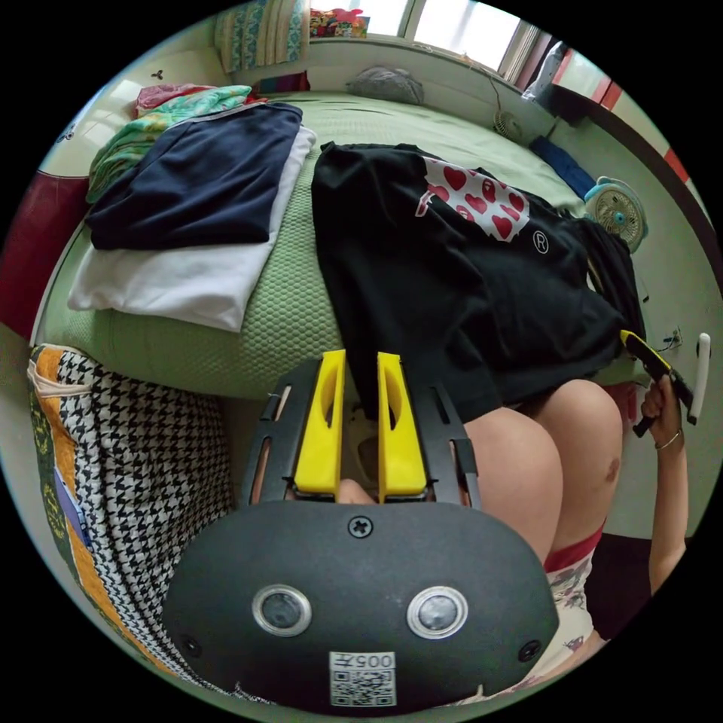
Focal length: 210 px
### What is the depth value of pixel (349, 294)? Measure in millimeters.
Approximately 209 mm.

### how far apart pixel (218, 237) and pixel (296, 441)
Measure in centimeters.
It's about 24.0 cm.

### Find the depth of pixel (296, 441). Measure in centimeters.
Looks like 7.3 cm.

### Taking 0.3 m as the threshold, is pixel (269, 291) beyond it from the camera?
no

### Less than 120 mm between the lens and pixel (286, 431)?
yes

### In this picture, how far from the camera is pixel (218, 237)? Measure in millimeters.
Its depth is about 173 mm.

